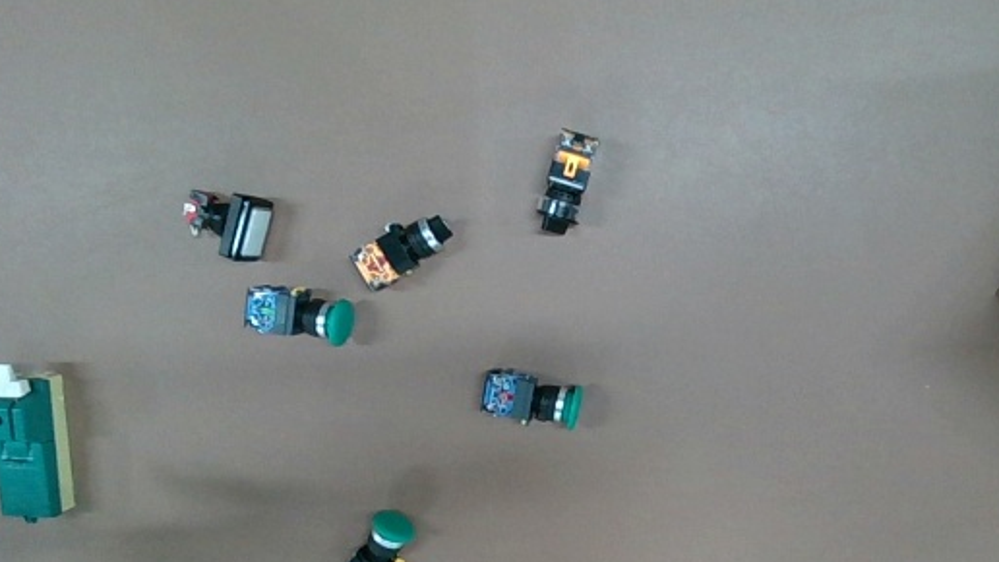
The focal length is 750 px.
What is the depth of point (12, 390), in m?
0.597
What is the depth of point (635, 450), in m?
0.642
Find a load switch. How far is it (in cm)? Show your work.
Pixel: (24, 438)
Edges: (13, 369), (31, 519)
Size in pixels = sqrt((31 - 13)^2 + (519 - 369)^2) = 151 px
Actual size: about 12.9 cm
Distance from the camera = focal length * actual size / size in pixels = 750 * 12.9 / 151 = 64.1 cm
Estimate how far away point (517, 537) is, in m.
0.661
